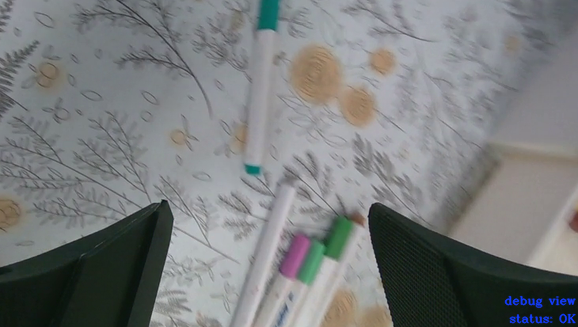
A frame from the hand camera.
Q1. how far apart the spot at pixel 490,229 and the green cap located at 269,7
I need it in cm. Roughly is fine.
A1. About 23 cm.

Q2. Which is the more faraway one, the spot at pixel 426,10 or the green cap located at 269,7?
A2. The spot at pixel 426,10.

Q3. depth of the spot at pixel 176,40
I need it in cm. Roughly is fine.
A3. About 20 cm.

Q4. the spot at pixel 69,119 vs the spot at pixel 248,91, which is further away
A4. The spot at pixel 248,91.

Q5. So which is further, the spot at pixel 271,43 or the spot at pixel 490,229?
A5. The spot at pixel 490,229.

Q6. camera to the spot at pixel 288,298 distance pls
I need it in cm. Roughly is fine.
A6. About 24 cm.

